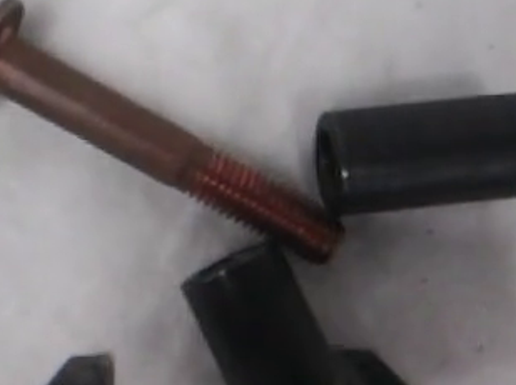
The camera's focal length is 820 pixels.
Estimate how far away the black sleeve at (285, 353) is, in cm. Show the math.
Physical size ~ 1.7 cm
Opposite edges: (224, 382), (322, 336)
Size in pixels = sqrt((322 - 224)**2 + (382 - 336)**2) = 108 px
Distance = focal length * physical size / size in pixels = 820 * 1.7 / 108 = 12.9 cm
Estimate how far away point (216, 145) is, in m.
0.147
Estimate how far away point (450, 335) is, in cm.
14.9
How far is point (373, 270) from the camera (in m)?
0.148
